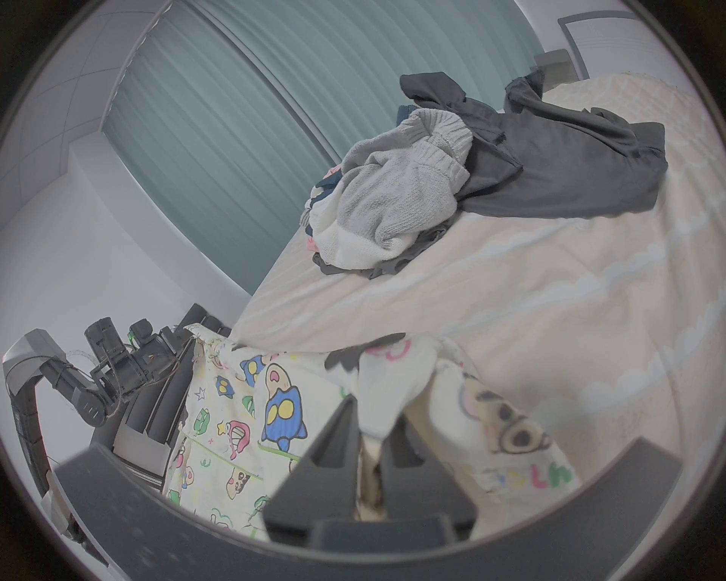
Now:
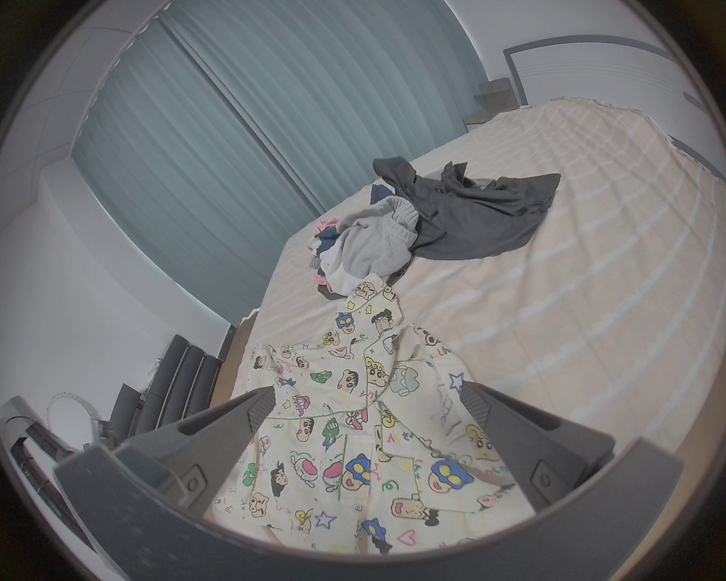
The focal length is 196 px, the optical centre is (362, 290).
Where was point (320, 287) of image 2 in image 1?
[316, 256]
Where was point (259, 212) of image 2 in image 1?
[284, 181]
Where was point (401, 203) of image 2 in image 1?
[441, 118]
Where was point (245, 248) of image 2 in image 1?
[269, 220]
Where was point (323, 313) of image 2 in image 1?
[310, 293]
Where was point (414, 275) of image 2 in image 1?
[461, 240]
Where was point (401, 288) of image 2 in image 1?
[434, 261]
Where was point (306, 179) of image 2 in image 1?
[336, 145]
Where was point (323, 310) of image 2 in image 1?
[312, 289]
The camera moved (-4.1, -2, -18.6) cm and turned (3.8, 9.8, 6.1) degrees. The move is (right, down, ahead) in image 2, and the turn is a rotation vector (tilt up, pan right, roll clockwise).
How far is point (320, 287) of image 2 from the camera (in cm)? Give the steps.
Same point in image 1: (316, 256)
Lens distortion: small
Corrected for the turn = (316, 256) rotated by (-3.8, -9.8, -6.1) degrees = (276, 275)
Disparity in x = 276 − 320 = -44 px
Pixels from centre = 276 − 362 = -86 px
Depth = (focal length × move right − pixels from centre × move ahead) ÷ disparity = (196 × (-4.1) − (-86) × (-18.6)) ÷ (-44) = (-803.6 − 1599.6) ÷ (-44) = -2403.2 ÷ (-44) = 54.6 cm
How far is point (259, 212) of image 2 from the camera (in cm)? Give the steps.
Same point in image 1: (284, 181)
Lens distortion: too large to triangulate
Depth ≈ 135.4 cm
